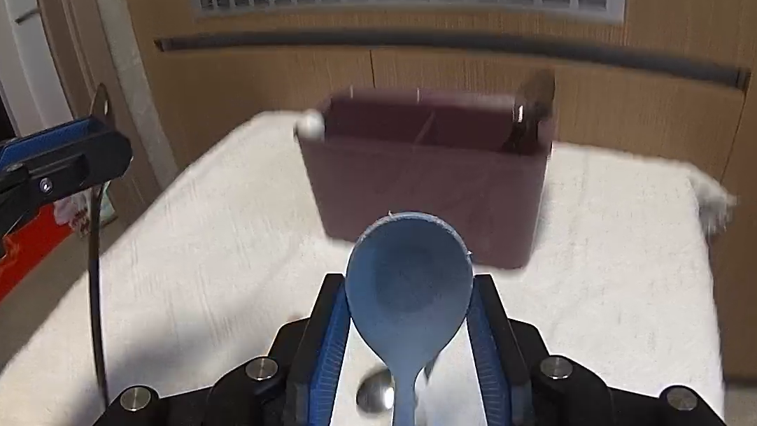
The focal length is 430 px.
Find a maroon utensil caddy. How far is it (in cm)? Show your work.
Location: (429, 183)
Edges: (304, 165), (543, 185)
Size in pixels = √((543 − 304)² + (185 − 165)²) = 240 px
Physical size ≈ 17.7 cm
Distance from the camera = focal length × physical size ÷ size in pixels = 430 × 17.7 ÷ 240 = 31.7 cm
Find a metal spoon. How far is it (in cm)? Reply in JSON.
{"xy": [375, 395], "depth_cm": 24.6}
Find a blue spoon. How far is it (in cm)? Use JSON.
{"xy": [408, 294], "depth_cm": 11.2}
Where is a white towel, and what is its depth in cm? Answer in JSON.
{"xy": [215, 230], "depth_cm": 39.4}
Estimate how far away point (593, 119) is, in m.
0.45
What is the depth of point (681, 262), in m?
0.30
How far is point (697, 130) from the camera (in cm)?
39.7
